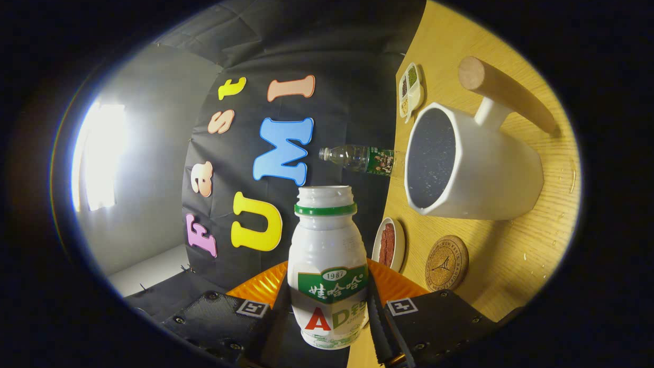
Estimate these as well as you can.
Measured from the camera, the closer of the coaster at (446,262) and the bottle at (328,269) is the bottle.
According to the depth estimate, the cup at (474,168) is 0.056 metres from the camera.
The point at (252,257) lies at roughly 0.789 metres from the camera.
